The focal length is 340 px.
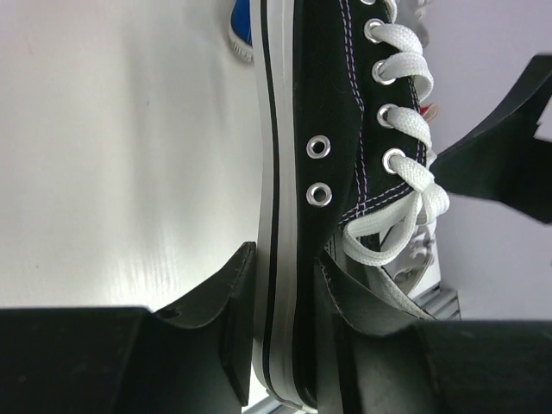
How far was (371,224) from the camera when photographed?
0.420 ft

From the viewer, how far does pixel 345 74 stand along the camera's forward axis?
12.1 centimetres

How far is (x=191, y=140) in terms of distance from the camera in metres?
0.32

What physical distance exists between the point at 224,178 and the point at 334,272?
9.99 inches

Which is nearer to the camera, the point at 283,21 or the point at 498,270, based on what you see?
the point at 283,21

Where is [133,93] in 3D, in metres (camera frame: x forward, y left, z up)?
(0.286, 0.126, 0.097)

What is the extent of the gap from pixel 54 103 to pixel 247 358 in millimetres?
244

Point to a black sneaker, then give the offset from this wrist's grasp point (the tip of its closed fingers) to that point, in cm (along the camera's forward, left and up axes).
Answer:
(332, 129), offset (-3.1, -1.7, 4.6)

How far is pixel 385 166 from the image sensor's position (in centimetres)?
12.6

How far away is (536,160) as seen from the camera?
0.22 metres

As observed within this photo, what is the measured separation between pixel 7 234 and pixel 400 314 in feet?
0.83

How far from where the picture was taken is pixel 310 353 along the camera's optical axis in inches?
4.49

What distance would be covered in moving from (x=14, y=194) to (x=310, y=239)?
0.22 meters

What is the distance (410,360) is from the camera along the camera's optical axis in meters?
0.04

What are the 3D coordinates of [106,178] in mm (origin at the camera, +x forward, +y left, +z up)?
(266, 138, 23)

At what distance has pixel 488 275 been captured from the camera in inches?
26.72

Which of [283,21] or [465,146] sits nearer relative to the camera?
[283,21]

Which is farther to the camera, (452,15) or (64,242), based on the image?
(452,15)
